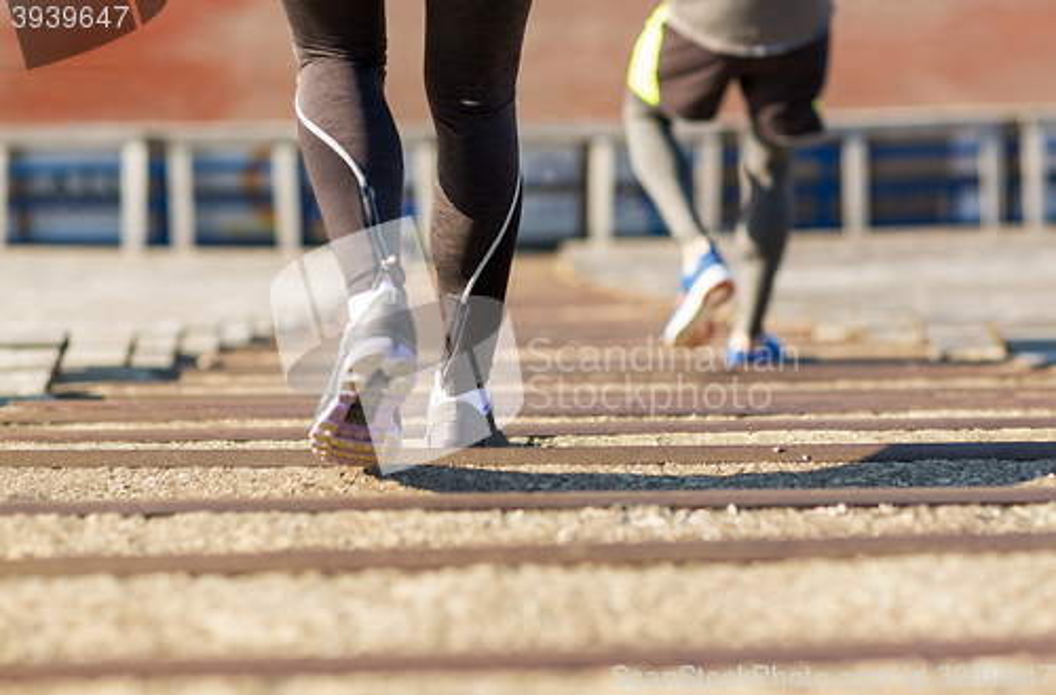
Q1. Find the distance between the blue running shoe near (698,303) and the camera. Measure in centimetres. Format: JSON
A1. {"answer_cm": 356.8}

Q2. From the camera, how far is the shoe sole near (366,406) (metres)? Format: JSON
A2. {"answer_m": 2.550}

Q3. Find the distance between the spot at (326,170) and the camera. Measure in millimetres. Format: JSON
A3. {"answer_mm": 2645}

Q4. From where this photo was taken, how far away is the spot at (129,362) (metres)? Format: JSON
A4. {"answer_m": 4.057}

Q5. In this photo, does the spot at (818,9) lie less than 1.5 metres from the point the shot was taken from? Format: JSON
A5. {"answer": false}

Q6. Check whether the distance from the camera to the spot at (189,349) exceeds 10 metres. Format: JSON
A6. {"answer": false}

